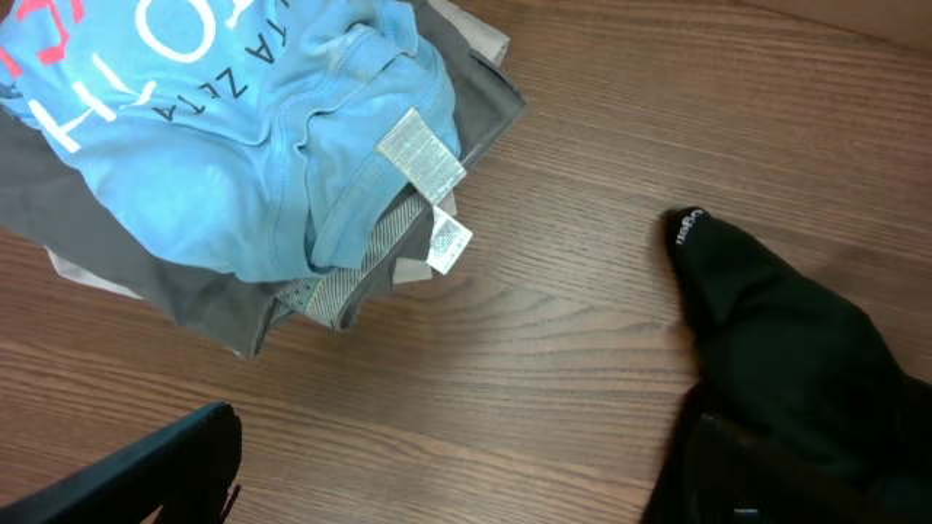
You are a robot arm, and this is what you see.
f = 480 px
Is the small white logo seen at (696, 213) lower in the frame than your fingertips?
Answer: No.
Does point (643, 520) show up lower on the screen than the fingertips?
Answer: Yes.
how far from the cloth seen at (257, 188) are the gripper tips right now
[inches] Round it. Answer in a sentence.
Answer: From the fingertips, the distance to the cloth seen at (257, 188) comes to 8 inches.
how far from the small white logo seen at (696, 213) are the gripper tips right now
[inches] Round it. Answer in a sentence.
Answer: From the fingertips, the distance to the small white logo seen at (696, 213) comes to 11 inches.
